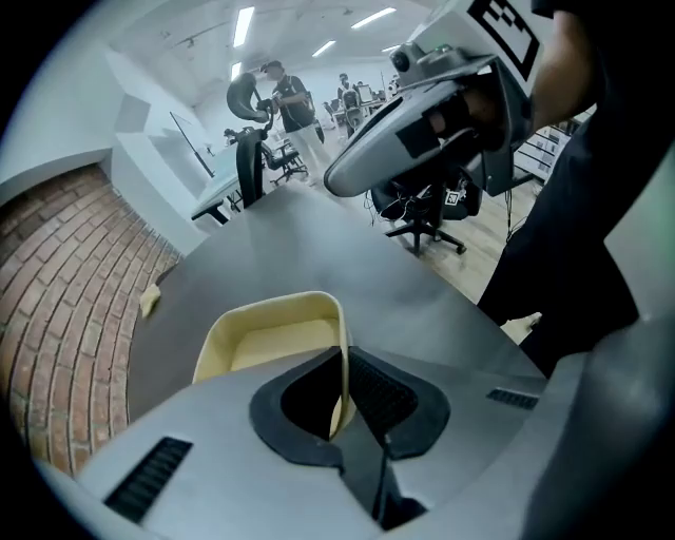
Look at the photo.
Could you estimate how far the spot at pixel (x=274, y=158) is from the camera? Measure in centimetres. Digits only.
228.2

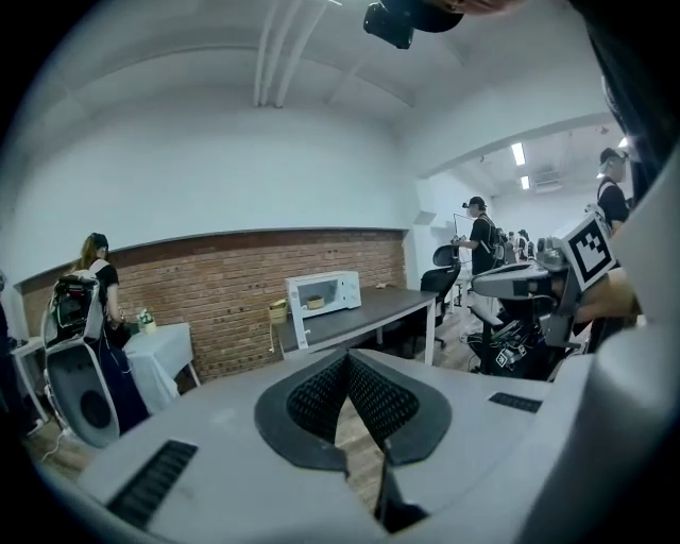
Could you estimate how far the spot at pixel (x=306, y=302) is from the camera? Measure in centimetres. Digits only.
102.8

